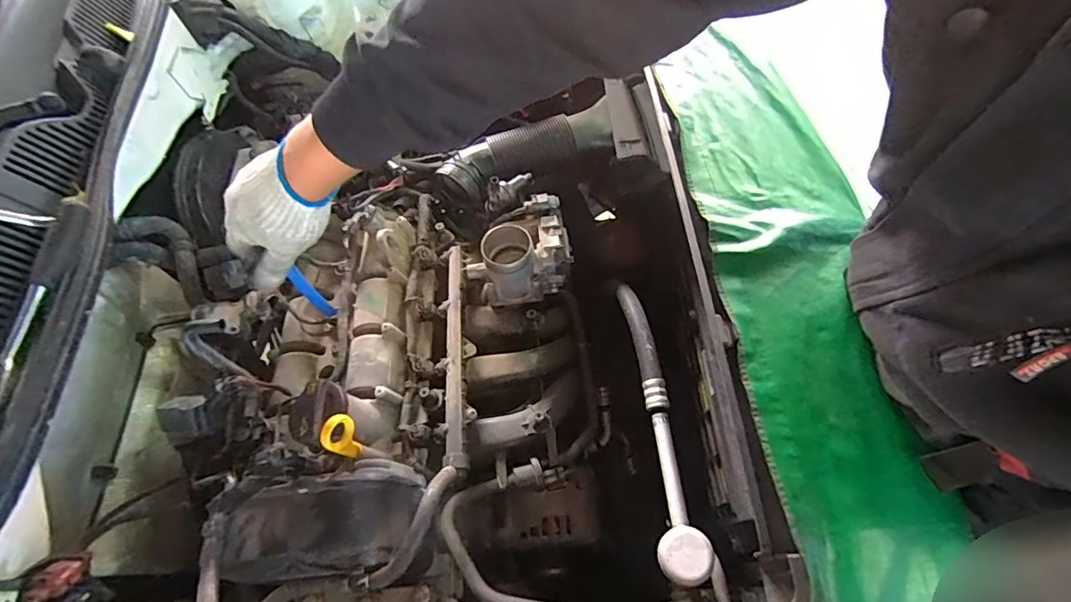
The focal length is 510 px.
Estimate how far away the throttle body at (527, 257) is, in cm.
67.6
